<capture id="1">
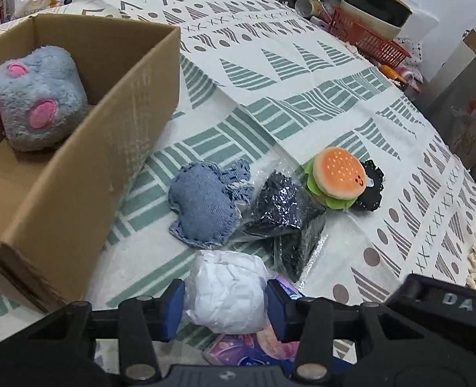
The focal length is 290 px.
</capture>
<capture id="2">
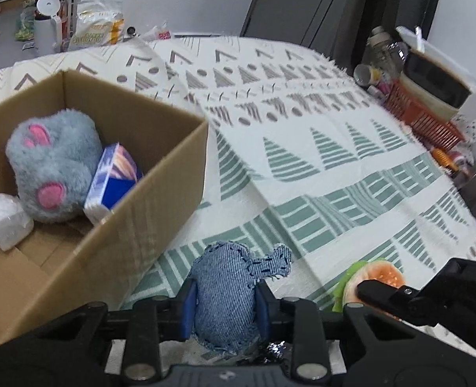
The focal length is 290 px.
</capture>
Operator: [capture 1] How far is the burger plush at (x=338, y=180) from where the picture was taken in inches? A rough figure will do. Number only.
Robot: 9
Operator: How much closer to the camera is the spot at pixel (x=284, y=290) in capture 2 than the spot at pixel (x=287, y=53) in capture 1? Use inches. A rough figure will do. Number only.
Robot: 7
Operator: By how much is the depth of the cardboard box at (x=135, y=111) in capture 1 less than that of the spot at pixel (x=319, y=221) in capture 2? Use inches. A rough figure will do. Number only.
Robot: 4
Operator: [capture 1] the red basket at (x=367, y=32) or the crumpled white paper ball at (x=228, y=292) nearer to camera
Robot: crumpled white paper ball
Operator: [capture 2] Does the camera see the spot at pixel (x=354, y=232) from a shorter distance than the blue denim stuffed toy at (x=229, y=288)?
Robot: no
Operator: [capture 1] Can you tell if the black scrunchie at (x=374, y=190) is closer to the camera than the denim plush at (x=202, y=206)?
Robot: no
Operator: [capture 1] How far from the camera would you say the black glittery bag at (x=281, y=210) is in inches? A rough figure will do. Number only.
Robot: 8
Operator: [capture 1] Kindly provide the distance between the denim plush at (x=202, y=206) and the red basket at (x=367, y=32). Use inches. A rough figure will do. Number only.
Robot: 22
